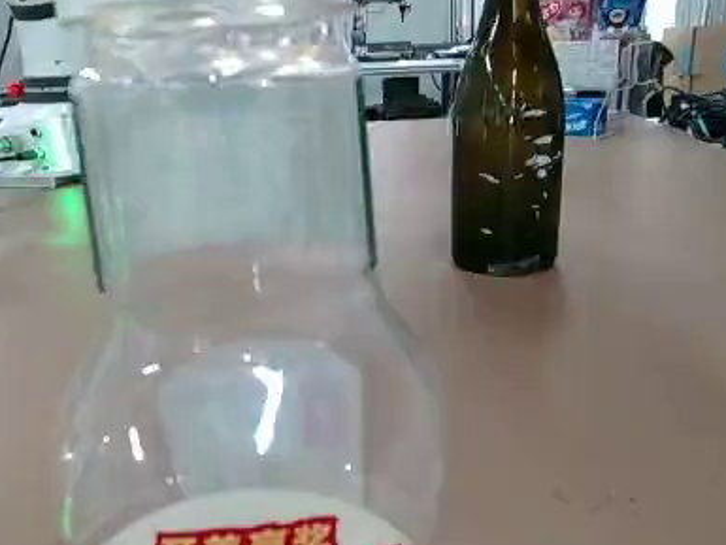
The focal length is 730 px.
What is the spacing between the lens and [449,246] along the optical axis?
0.665m

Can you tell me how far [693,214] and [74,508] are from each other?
77.2 cm

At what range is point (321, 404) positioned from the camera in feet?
0.307

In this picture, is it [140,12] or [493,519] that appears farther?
[493,519]

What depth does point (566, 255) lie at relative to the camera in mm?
628

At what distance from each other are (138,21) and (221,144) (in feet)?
0.059

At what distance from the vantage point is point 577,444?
337 mm

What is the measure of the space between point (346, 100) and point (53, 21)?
3.486ft

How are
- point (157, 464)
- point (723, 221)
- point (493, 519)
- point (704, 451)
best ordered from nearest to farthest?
point (157, 464)
point (493, 519)
point (704, 451)
point (723, 221)

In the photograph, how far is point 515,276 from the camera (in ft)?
1.901

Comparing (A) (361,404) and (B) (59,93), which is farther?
(B) (59,93)

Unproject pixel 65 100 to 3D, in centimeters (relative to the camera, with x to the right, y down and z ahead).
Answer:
(-43.0, -24.7, 104.8)

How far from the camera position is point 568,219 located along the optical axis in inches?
29.63

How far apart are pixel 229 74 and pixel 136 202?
0.020 m

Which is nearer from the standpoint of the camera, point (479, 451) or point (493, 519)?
point (493, 519)

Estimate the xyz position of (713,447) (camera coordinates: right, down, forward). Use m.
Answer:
(0.158, 0.079, 0.331)

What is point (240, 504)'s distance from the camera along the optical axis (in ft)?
0.280

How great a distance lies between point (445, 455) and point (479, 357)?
113mm

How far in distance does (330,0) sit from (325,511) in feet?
0.215

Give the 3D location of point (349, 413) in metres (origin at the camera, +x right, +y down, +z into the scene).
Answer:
(-0.002, 0.019, 0.095)

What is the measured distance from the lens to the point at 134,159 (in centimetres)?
9.5

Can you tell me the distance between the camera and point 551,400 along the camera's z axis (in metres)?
0.378

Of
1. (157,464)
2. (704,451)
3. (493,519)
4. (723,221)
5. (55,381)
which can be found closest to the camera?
(157,464)
